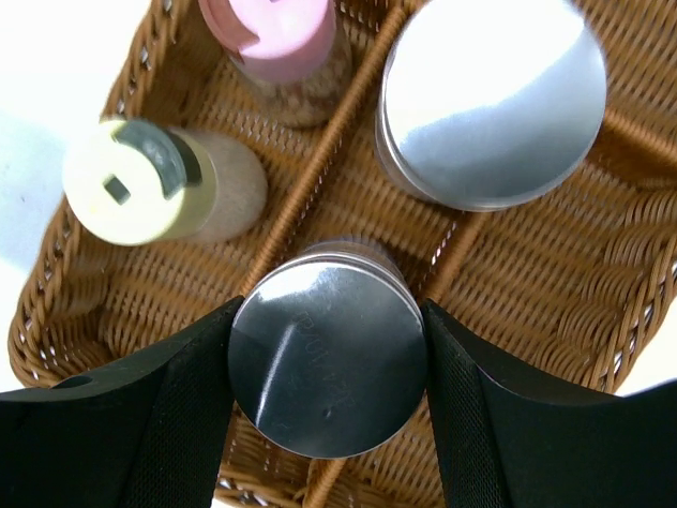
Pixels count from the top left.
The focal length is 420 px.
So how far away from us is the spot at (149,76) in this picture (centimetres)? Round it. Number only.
21
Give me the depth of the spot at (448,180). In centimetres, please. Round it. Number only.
11
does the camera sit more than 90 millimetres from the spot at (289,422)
yes
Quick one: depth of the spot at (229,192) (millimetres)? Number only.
199
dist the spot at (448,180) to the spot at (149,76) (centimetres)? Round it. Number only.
17
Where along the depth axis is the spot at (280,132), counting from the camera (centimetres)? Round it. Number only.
26
